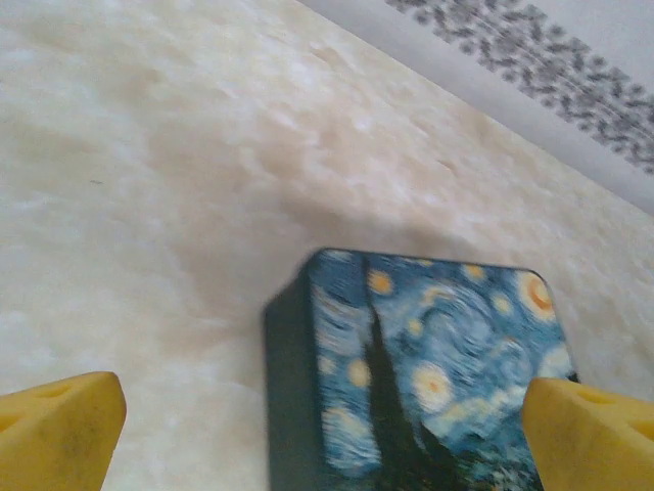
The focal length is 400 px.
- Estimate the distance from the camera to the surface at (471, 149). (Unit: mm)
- 423 mm.
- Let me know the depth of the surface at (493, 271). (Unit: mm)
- 243 mm.
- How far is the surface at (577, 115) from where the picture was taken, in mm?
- 463 mm.
